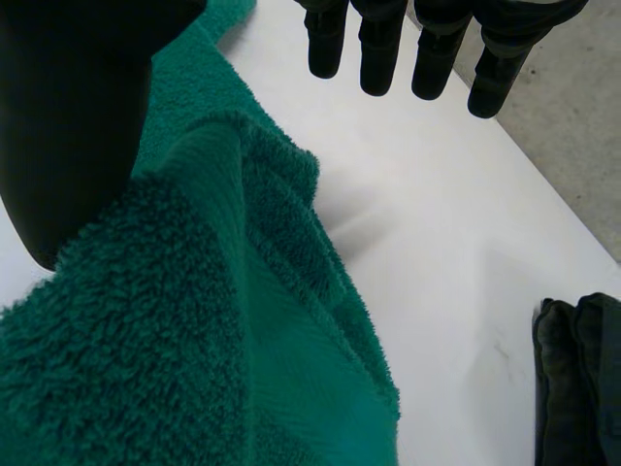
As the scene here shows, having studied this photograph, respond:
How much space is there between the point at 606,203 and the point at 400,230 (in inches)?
17.16

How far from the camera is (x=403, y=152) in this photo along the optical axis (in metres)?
0.363

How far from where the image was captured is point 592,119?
20.56 inches

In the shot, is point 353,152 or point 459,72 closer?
point 353,152

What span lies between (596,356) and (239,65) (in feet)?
1.127

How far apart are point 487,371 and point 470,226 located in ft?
0.459

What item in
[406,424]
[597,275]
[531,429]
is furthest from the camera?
[597,275]

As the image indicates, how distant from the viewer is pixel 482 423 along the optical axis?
0.250m

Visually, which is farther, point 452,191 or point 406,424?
point 452,191

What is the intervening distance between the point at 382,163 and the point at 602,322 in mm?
209

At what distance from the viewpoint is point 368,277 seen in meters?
0.259

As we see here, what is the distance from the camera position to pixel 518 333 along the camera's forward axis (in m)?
0.320

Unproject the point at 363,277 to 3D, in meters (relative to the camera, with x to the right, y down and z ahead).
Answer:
(0.038, 0.032, 0.257)

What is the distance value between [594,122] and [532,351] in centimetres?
38.4

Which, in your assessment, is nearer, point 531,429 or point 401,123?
point 531,429

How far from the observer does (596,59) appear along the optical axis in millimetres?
498

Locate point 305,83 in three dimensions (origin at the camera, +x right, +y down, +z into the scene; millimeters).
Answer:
(-2, -127, 329)

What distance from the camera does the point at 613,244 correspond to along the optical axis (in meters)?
0.557

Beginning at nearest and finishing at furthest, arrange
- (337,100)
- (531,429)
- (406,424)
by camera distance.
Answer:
(406,424) < (531,429) < (337,100)

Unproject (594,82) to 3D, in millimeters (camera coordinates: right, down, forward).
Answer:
(385, -198, 507)

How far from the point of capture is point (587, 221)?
56.8 cm

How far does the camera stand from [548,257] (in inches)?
17.07

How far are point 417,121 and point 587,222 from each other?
0.350 meters
